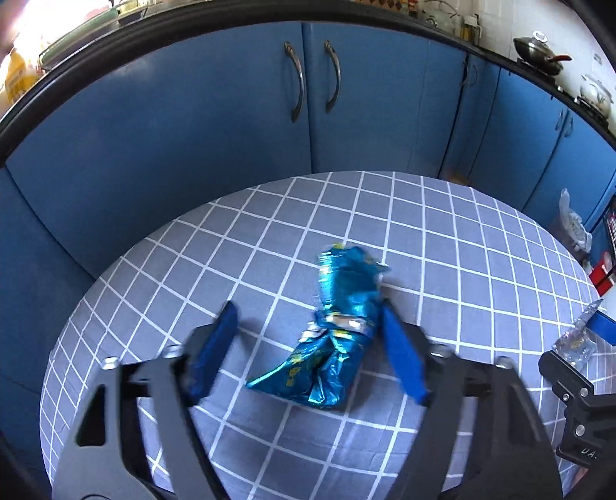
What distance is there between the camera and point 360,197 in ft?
0.578

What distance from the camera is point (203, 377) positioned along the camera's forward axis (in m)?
0.064

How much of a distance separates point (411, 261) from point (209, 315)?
12.6 cm

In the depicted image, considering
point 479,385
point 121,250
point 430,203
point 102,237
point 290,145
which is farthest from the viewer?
point 290,145

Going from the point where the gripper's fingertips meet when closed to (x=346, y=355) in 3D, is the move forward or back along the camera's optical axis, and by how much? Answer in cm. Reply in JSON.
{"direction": "back", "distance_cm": 4.4}

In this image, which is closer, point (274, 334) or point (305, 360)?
point (305, 360)

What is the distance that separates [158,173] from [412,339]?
267mm

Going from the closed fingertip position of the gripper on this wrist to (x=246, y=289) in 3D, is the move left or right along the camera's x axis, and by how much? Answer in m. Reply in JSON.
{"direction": "left", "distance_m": 0.035}

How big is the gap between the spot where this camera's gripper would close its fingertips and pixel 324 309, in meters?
0.032

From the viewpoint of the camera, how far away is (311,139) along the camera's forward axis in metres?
0.337

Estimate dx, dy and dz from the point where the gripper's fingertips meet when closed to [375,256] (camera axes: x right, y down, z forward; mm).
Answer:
(42, -29, 13)

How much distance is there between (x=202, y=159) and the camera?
0.241 metres

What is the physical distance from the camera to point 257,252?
0.490ft

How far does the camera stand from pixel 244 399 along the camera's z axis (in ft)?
0.315

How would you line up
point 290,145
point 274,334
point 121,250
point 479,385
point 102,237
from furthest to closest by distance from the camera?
point 290,145, point 121,250, point 102,237, point 274,334, point 479,385

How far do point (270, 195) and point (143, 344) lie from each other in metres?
0.142

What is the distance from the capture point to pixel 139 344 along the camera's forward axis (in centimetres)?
11.1

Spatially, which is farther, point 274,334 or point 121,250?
point 121,250

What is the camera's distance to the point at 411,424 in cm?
8.2

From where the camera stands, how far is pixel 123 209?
0.202 m

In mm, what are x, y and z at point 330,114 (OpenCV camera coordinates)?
(36, -205, 324)

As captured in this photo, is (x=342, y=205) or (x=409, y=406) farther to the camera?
(x=342, y=205)

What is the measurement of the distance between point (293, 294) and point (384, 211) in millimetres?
90

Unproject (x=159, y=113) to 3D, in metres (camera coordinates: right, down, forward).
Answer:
(-0.145, -0.132, 0.172)

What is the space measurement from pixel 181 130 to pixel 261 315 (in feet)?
0.679

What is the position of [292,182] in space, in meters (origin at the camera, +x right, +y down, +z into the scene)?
(-0.012, -0.053, 0.190)
